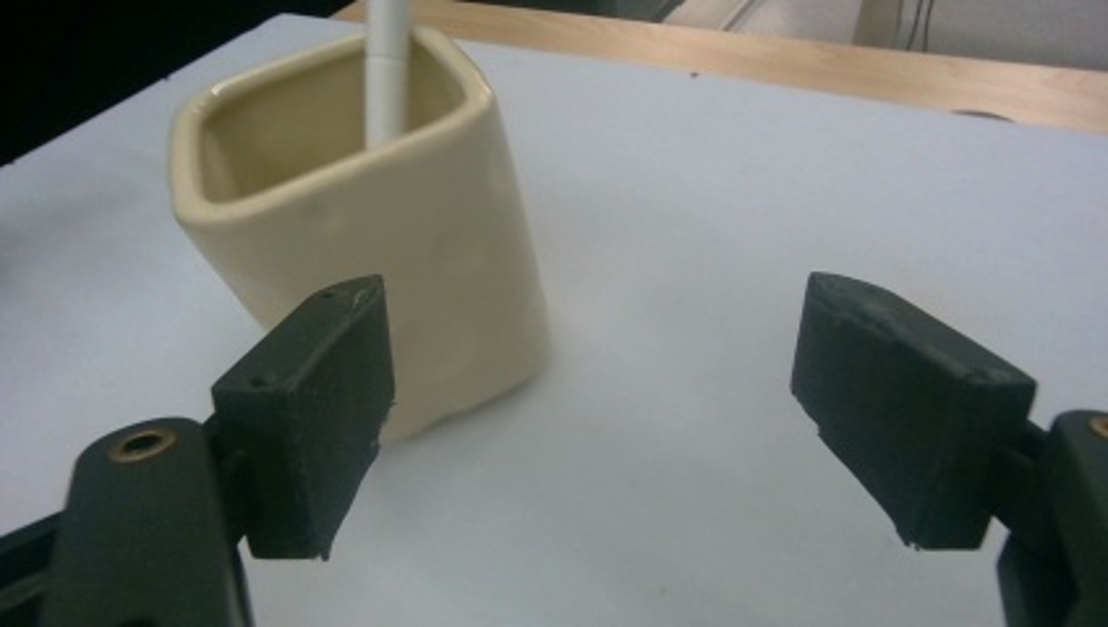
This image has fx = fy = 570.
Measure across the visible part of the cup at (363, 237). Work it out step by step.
Real size ~ 12.5 cm
Endpoints: (300, 56), (428, 424)
Size in pixels = sqrt((428 - 300)**2 + (424 - 56)**2) = 390 px
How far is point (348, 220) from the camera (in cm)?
13.4
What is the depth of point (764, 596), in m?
0.159
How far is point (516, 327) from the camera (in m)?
0.185
